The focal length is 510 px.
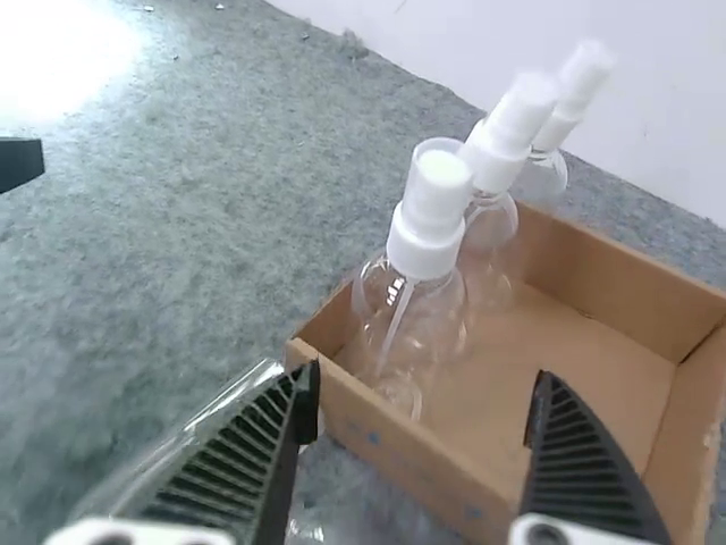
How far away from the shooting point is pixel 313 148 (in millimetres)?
377

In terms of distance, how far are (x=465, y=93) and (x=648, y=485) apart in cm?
33.3

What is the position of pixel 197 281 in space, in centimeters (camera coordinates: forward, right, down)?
(28.0, -9.6, 0.4)

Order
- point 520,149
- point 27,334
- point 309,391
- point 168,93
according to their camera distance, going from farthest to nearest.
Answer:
point 168,93, point 27,334, point 520,149, point 309,391

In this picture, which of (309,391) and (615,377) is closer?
(309,391)

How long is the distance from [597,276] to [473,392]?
0.310 feet

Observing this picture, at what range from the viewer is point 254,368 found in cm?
24.9

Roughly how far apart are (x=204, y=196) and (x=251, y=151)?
58 millimetres

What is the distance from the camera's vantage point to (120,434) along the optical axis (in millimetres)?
221

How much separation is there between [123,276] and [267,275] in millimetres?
76

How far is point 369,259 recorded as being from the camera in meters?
0.31

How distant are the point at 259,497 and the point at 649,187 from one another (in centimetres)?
38.8

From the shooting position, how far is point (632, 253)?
26.0 cm

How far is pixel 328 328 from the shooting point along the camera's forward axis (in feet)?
0.78

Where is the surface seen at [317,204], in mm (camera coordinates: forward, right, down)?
(335, -37, -45)

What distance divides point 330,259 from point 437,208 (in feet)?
0.52

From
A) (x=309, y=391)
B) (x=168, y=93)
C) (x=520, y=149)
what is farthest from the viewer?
(x=168, y=93)

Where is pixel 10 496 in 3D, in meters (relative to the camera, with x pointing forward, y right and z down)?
(0.200, -0.143, 0.088)

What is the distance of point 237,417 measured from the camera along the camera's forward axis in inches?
4.07

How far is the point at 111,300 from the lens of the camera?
0.873ft

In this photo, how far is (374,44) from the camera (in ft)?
1.57

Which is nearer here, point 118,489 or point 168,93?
point 118,489

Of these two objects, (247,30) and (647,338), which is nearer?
(647,338)
